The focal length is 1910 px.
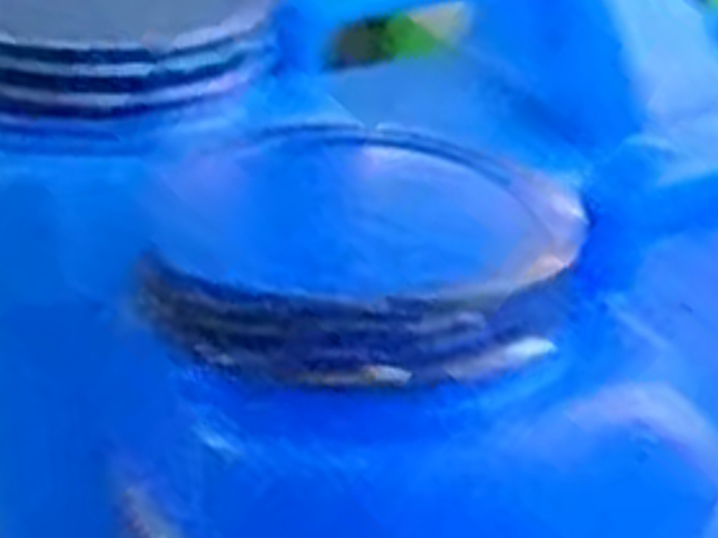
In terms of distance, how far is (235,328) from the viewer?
499 mm

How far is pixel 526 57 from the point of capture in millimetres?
769

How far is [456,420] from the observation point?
19.68 inches

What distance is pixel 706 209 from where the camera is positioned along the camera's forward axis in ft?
1.83

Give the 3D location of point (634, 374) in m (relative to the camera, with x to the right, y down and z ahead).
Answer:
(0.076, 0.029, 0.526)

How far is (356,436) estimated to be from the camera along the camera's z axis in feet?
1.63

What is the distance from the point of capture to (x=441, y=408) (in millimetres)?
497

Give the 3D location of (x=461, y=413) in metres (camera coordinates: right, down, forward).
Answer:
(0.027, 0.038, 0.500)

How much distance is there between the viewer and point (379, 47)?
0.84 m

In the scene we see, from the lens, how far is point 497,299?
19.37 inches

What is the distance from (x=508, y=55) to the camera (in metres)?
0.77
